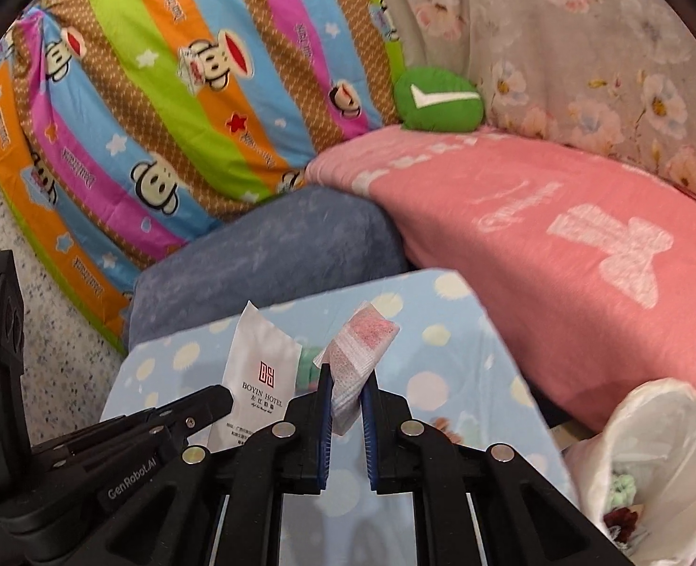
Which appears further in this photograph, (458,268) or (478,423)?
(458,268)

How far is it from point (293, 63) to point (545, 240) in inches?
33.72

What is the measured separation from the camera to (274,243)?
696mm

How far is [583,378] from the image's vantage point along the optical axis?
312mm

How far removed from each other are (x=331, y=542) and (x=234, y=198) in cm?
92.6

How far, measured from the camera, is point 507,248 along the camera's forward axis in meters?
0.393

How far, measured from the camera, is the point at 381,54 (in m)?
0.868

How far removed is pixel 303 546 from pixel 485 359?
278 millimetres

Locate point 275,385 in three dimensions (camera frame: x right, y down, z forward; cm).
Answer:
(-4.7, 6.5, 17.7)

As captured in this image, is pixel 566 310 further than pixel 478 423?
Yes

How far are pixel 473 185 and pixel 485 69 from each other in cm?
68.1

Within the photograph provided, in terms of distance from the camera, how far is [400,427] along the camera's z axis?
77 millimetres

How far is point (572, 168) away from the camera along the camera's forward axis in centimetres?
54.9

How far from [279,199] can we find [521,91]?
0.940 m

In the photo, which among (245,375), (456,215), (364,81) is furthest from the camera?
(364,81)

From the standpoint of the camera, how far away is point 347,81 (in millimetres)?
860

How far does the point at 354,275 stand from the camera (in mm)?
732

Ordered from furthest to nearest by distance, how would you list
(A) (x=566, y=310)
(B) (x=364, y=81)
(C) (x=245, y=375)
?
1. (B) (x=364, y=81)
2. (A) (x=566, y=310)
3. (C) (x=245, y=375)

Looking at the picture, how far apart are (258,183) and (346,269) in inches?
17.30

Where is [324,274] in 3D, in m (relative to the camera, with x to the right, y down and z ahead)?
(-0.054, -0.021, 0.689)

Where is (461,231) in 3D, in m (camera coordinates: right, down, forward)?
(0.195, -0.091, 0.474)

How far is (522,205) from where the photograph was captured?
1.502 feet
